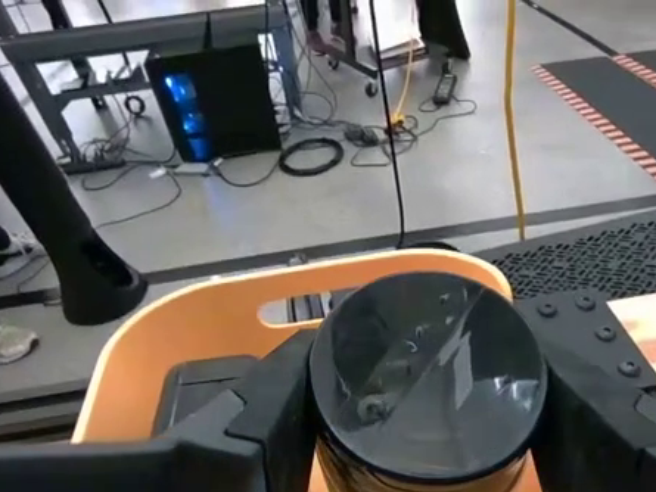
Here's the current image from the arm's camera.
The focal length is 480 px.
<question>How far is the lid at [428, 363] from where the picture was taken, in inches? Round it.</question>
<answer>3in.</answer>
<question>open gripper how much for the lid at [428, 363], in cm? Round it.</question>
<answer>4cm wide.</answer>
